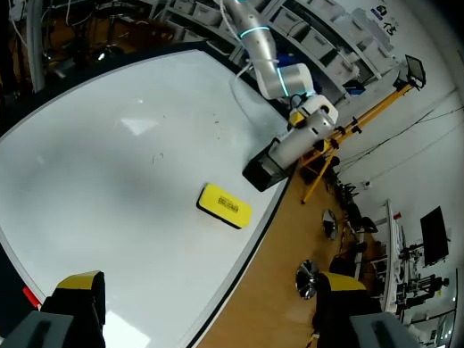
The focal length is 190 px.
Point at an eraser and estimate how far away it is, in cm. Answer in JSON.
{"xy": [224, 204], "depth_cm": 36.4}
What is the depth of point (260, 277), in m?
1.257
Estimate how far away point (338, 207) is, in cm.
211.7
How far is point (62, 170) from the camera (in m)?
0.270
